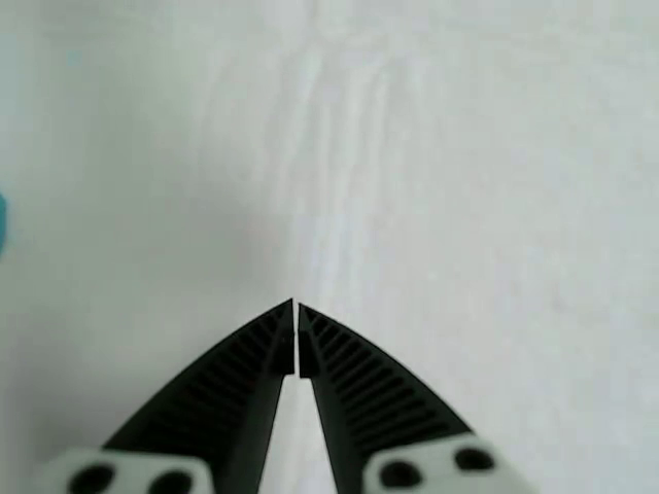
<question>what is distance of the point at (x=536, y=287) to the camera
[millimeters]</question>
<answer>162 millimeters</answer>
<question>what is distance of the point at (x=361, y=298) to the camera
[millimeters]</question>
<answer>167 millimeters</answer>
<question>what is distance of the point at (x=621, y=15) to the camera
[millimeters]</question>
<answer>156 millimeters</answer>
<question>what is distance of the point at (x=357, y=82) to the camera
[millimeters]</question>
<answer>164 millimeters</answer>
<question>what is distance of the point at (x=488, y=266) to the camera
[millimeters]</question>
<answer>163 millimeters</answer>
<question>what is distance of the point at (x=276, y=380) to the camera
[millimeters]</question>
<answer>111 millimeters</answer>
